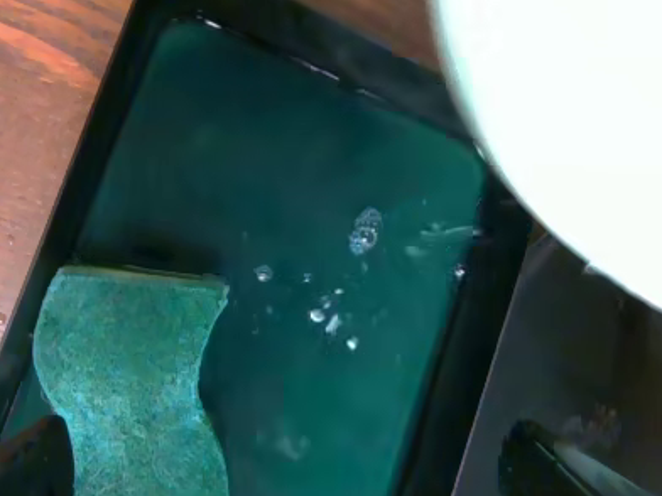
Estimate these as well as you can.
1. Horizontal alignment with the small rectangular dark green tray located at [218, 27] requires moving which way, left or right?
left
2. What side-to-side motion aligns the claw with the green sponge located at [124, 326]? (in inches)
2.4 to the left
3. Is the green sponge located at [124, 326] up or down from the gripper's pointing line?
down
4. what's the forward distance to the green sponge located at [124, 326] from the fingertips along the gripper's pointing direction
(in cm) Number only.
10.2
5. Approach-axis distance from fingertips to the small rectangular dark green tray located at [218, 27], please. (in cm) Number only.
19.4
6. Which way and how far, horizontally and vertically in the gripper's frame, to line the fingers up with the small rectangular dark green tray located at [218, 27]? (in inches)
1.2 to the left, 2.2 up
